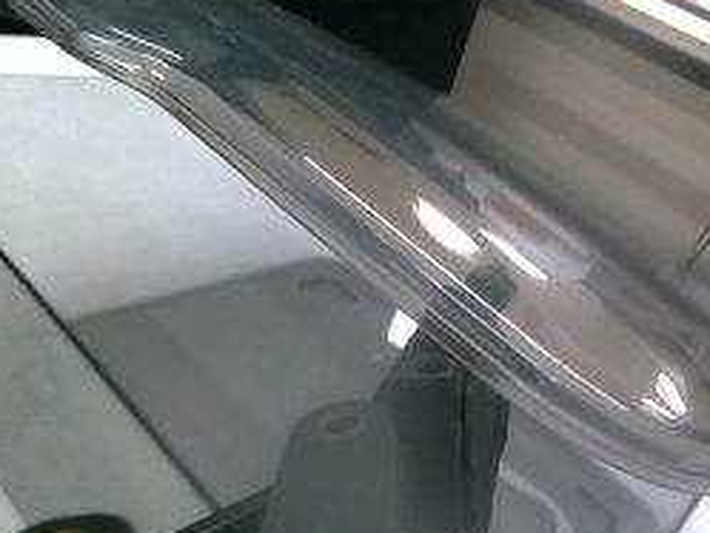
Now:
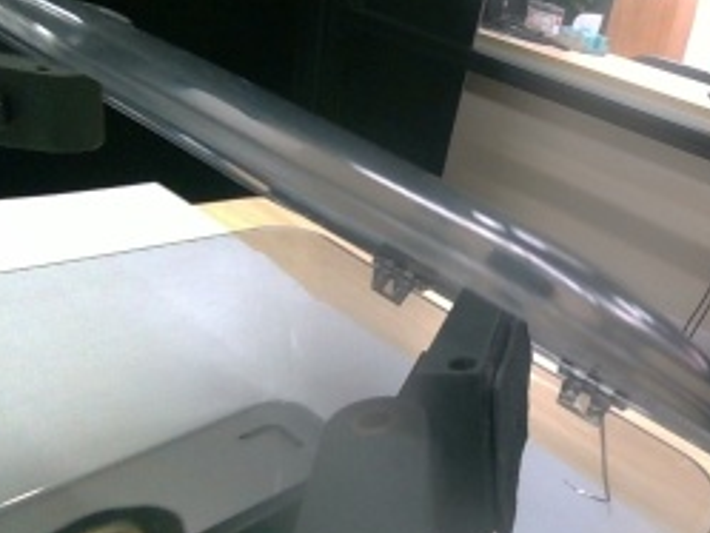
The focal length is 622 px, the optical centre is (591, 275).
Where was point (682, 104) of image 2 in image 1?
[702, 44]
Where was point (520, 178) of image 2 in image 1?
[527, 102]
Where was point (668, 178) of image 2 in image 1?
[677, 118]
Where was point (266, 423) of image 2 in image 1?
[321, 279]
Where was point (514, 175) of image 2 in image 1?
[521, 99]
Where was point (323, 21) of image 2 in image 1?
out of view
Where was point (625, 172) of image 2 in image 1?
[635, 108]
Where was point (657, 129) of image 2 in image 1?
[678, 64]
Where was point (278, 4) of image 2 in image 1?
out of view
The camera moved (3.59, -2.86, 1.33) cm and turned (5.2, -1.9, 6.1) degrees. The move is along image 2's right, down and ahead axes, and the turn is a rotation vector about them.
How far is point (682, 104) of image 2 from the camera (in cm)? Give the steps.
Match in image 1: (702, 44)
Lens distortion: small
Corrected for the turn = (702, 44) rotated by (-5.2, 1.9, -6.1) degrees = (698, 94)
Parallax in x = 698 − 682 = 16 px
Pixels from centre = 698 − 591 = 107 px
Depth = (focal length × move right − pixels from centre × move ahead) ÷ parallax = (622 × 3.59 − 107 × 1.33) ÷ 16 = (2232.98 − 142.31) ÷ 16 = 2090.67 ÷ 16 = 130.7 cm
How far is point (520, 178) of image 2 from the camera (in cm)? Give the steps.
Match in image 1: (527, 102)
Lens distortion: small
Corrected for the turn = (527, 102) rotated by (-5.2, 1.9, -6.1) degrees = (534, 168)
Parallax in x = 534 − 520 = 14 px
Pixels from centre = 534 − 591 = -57 px
Depth = (focal length × move right − pixels from centre × move ahead) ÷ parallax = (622 × 3.59 − (-57) × 1.33) ÷ 14 = (2232.98 − (-75.81)) ÷ 14 = 2308.79 ÷ 14 = 164.9 cm
